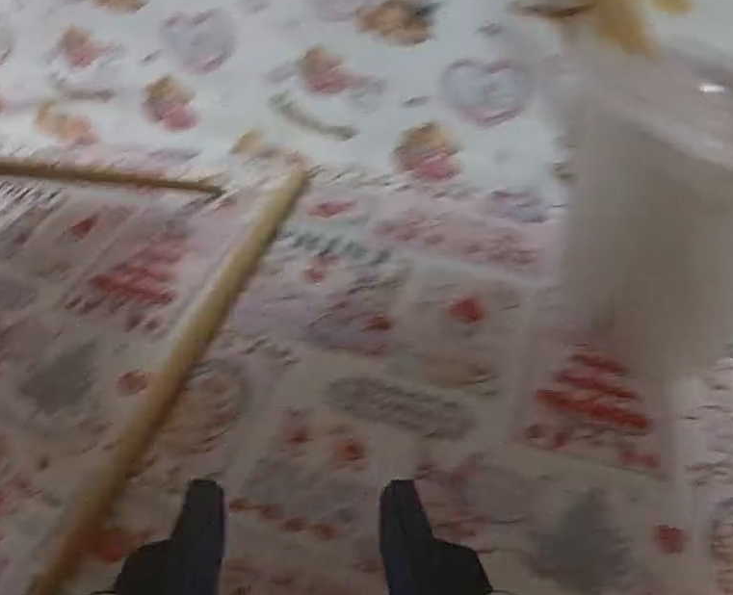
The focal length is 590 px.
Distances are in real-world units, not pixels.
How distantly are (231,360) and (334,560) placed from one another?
0.077 m

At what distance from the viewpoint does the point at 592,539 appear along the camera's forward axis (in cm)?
14.4

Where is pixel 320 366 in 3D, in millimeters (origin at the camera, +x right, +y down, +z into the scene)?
(-15, 22, 188)

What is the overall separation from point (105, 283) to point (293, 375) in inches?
3.61

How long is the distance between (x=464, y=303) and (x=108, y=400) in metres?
0.127

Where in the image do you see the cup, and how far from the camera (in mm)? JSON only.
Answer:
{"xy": [681, 233], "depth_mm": 147}

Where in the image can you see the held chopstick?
(38, 170)

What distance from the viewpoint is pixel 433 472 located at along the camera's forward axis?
6.31 inches

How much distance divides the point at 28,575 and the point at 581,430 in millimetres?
168

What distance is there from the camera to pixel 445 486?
0.515ft

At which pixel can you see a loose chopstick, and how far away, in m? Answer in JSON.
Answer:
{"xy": [181, 369], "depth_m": 0.186}

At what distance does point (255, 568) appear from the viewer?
0.138 metres

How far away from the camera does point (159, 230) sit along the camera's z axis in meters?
0.244

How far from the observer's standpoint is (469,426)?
0.172 meters

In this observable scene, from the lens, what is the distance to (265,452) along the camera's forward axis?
16.4cm

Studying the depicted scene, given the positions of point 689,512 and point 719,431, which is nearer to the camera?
point 689,512

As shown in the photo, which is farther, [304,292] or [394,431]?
[304,292]

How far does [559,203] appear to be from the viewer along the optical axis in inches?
10.10

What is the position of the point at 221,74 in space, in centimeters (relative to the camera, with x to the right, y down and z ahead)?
(-6.6, -10.6, 25.7)

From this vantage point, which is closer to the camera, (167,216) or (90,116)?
(167,216)
